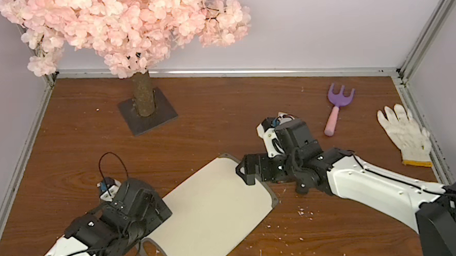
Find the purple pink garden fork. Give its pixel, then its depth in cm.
(339, 100), 114.7 cm
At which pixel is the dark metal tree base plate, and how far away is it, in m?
(163, 112), 1.141 m
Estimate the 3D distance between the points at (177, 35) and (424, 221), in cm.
57.5
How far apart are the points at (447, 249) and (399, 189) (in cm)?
9.9
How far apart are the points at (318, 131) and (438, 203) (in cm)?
59.1
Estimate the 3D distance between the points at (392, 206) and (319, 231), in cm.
39.8
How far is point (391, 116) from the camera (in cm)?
111.8
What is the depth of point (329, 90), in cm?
117.2
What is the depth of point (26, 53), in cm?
81.4
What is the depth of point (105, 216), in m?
0.648
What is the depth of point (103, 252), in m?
0.574
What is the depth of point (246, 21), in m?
0.906
